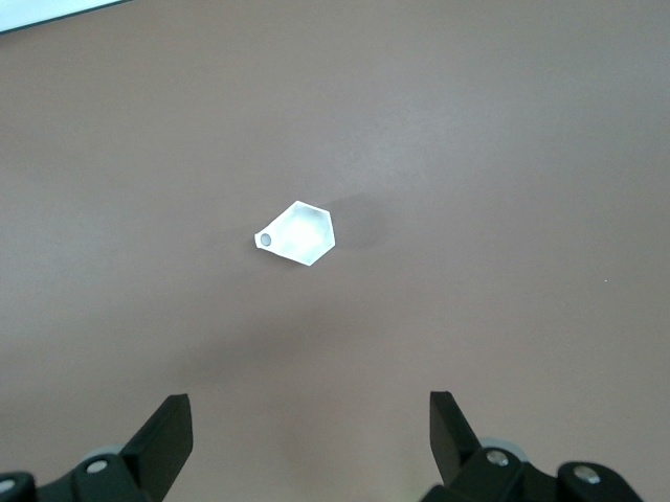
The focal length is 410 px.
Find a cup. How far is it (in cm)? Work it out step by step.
Pixel: (298, 234)
Edges: (271, 222), (334, 244)
Size in the image = √((334 − 271)² + (244 − 222)²) = 67 px
True size ≈ 10.3 cm
Distance from the camera = focal length × true size ÷ size in the image = 410 × 10.3 ÷ 67 = 63.0 cm
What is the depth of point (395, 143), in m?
0.614
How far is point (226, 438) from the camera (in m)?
0.680
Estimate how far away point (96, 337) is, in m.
0.664
